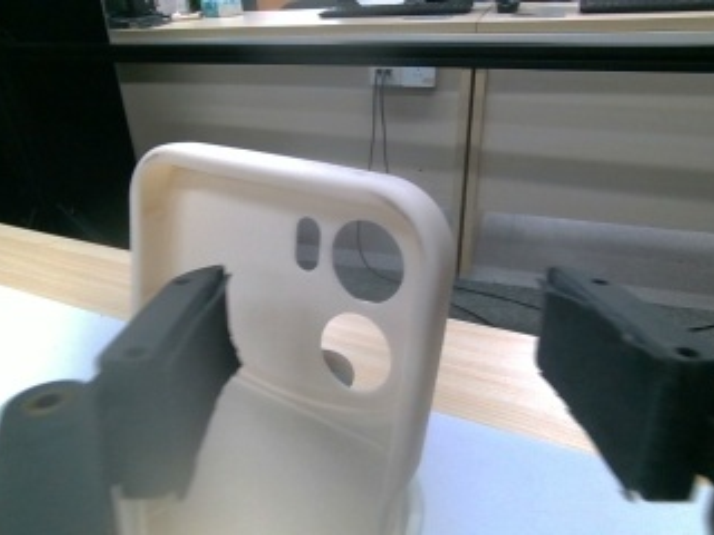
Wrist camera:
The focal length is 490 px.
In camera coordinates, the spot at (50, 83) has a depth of 3.9 ft.
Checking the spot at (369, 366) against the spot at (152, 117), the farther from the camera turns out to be the spot at (152, 117).
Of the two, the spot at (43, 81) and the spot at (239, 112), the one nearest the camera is the spot at (43, 81).
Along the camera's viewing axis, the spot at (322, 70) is 4.3 ft out.
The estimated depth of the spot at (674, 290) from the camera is 4.5 ft.
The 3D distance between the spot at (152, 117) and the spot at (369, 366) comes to 5.1 ft.
